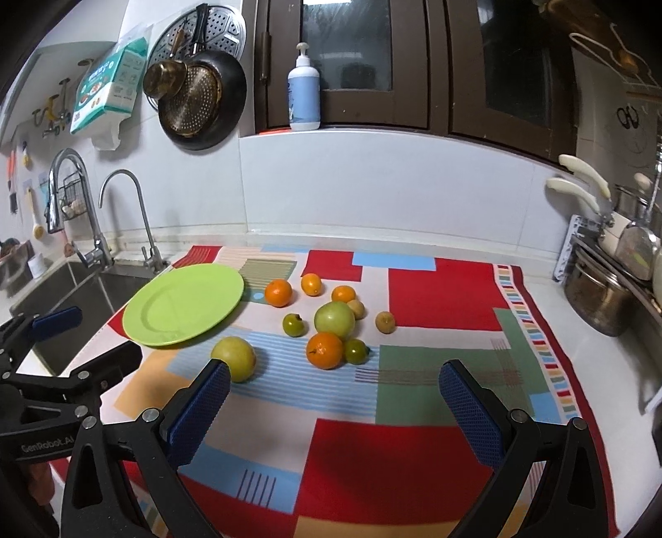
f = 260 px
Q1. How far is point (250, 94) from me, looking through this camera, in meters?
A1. About 0.407m.

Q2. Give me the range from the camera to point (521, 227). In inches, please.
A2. The camera is 16.6in from point (521, 227).

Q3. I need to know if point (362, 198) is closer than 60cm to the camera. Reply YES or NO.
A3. YES

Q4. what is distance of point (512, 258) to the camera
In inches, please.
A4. It's 17.4in away.

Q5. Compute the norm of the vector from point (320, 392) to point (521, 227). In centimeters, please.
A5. Roughly 49.9cm.

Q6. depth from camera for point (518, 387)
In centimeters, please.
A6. Depth: 23.0cm.

